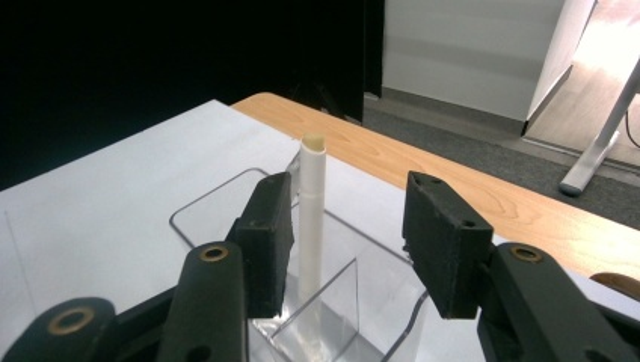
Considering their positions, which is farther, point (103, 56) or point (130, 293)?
point (103, 56)

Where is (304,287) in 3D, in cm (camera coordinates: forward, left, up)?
(17.8, 0.8, -5.8)

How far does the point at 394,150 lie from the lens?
41.6 centimetres

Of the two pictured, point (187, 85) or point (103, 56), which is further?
point (187, 85)

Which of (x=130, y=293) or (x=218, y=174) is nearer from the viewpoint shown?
(x=130, y=293)

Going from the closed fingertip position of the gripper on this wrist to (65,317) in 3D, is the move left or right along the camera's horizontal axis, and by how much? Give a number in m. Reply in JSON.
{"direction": "left", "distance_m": 0.049}

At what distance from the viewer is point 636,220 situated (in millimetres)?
1049

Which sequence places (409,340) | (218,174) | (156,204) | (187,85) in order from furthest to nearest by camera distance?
(187,85), (218,174), (156,204), (409,340)

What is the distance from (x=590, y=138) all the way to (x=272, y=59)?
53.92 inches

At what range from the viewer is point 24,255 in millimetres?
304

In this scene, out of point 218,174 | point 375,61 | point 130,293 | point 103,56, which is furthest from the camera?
point 375,61

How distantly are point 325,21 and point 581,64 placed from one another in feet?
5.57

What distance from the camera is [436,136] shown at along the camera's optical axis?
152.8 cm

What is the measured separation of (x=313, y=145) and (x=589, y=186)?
142.4 cm

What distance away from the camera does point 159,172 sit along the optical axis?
38.9 cm

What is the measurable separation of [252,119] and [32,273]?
295mm

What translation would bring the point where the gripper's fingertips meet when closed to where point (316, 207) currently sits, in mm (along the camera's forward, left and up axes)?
(47, 10, -7)

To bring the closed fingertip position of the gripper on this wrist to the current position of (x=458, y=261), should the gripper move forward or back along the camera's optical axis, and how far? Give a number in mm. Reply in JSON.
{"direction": "back", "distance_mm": 40}

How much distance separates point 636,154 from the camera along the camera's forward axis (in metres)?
1.29

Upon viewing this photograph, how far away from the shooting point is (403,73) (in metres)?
1.70

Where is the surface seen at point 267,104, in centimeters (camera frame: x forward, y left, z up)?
(54.9, 8.6, 12.6)

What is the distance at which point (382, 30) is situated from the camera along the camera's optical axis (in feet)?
5.34

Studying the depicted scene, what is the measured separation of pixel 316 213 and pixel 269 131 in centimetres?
30.0

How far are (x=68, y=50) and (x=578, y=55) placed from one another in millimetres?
2619

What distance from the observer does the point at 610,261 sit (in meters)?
0.27

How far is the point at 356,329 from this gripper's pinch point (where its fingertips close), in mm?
134

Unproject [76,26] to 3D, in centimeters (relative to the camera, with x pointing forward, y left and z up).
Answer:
(75.2, 56.1, 35.6)
